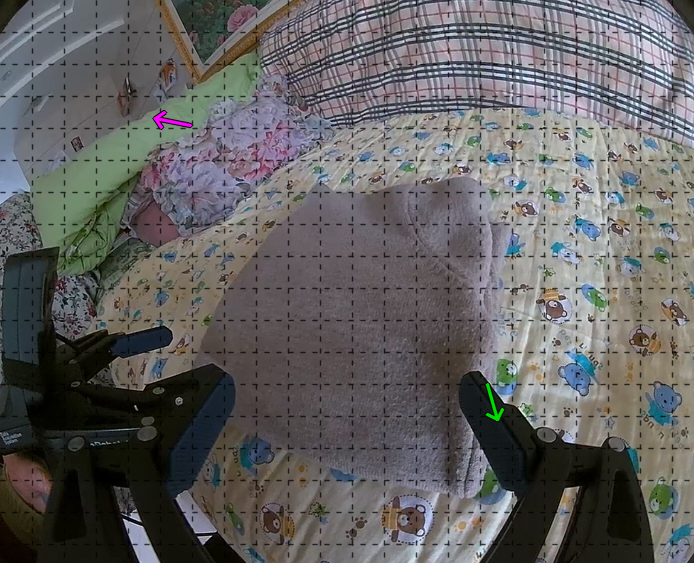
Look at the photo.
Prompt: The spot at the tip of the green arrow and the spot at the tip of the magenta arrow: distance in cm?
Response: 76.2

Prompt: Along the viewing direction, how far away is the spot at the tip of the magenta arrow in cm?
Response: 47.9

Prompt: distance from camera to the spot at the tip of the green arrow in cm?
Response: 7.6

